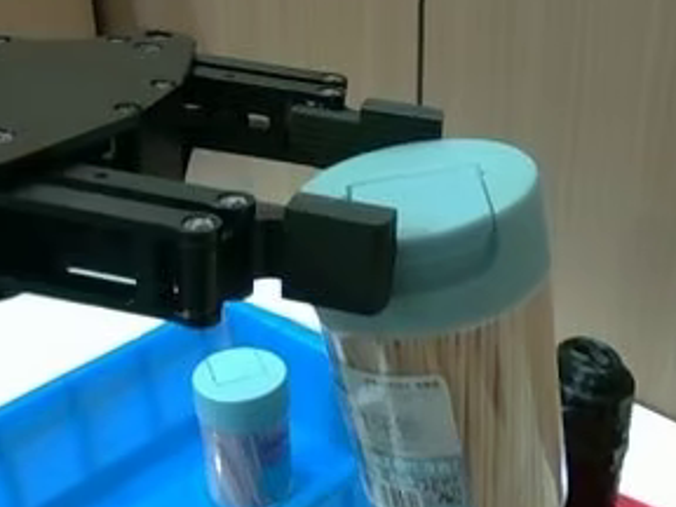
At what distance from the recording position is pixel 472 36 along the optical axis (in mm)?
611

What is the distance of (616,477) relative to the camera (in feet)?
1.260

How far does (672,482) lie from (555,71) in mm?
267

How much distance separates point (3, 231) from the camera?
16.2 centimetres

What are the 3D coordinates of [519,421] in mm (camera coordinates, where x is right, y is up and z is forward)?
(37, -34, 185)

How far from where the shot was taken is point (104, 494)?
1.793 ft

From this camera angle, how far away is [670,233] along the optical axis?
549mm

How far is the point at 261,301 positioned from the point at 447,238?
58.7cm

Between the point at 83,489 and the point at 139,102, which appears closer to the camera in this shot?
the point at 139,102

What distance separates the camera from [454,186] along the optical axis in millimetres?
179

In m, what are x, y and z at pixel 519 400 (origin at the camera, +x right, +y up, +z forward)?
(0.037, -0.030, 0.183)

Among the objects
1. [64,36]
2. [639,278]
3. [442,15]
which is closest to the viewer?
[639,278]

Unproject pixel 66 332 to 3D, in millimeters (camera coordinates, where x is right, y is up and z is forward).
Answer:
(-195, -58, 712)

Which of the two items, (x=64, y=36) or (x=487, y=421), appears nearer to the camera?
(x=487, y=421)

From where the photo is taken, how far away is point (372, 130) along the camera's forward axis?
0.685 ft

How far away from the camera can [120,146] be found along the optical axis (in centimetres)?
18.2

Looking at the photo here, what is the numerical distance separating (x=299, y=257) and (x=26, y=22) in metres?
0.793

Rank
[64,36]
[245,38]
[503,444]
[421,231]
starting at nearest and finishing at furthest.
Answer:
[421,231] → [503,444] → [245,38] → [64,36]

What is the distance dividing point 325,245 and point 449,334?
30mm

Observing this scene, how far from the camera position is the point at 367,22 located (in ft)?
2.224

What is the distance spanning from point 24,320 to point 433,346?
61.3 cm

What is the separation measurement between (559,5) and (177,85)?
0.410m
